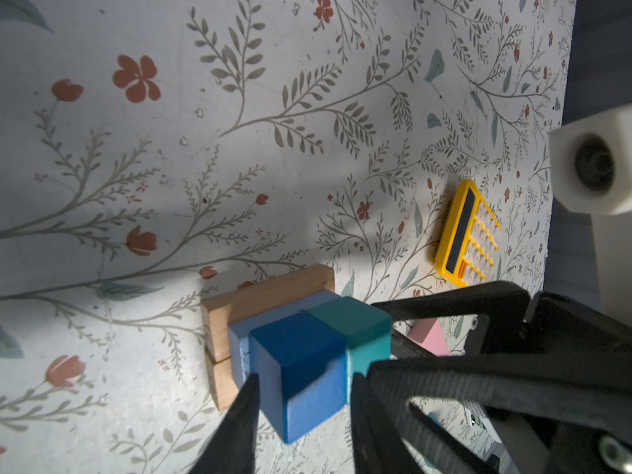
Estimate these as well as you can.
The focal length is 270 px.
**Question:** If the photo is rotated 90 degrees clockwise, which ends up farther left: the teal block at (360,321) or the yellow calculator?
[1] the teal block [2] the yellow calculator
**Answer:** [1] the teal block

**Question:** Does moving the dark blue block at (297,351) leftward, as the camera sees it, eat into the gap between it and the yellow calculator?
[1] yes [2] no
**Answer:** [2] no

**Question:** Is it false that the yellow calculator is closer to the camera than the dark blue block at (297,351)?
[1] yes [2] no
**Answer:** [1] yes

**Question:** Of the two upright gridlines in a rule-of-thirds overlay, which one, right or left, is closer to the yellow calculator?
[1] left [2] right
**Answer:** [2] right

